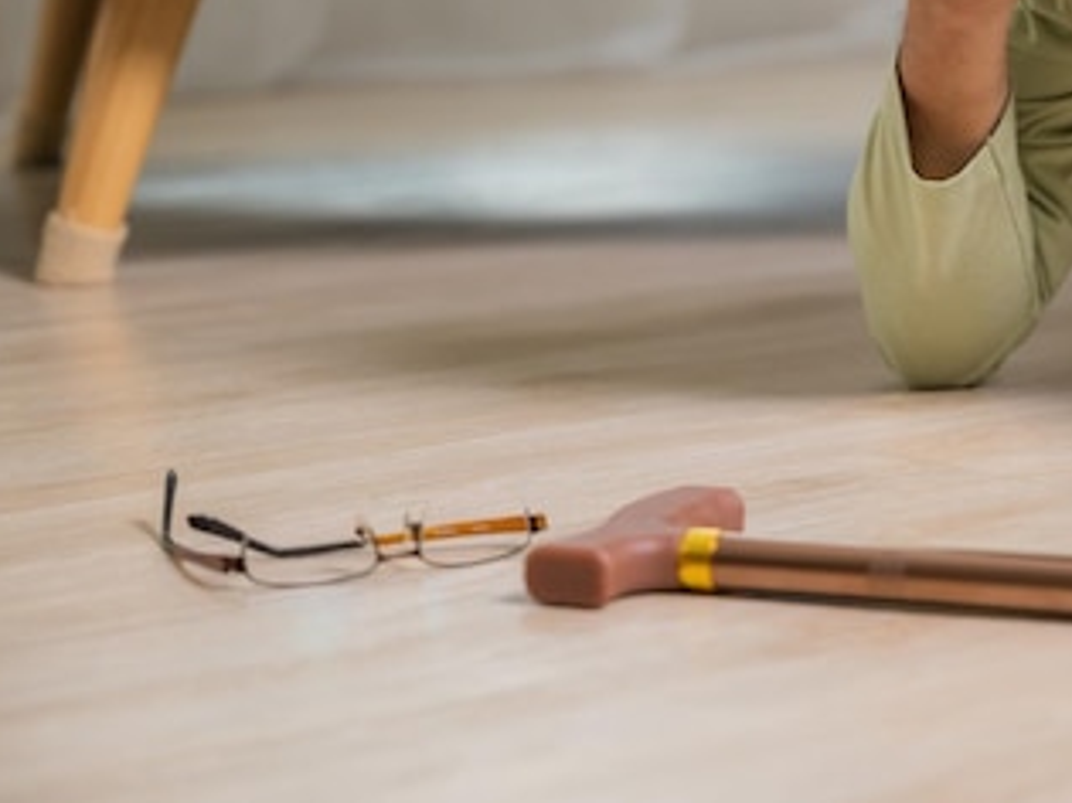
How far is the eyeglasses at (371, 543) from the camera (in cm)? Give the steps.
Endpoints: (159, 501), (532, 543)
Real span ≈ 17.8 cm
Span in the image = sqrt((532 - 159)^2 + (543 - 501)^2) = 375 px
Focal length ≈ 4800 px
Distance from the camera = focal length * real span / span in the image = 4800 * 17.8 / 375 = 227.8 cm
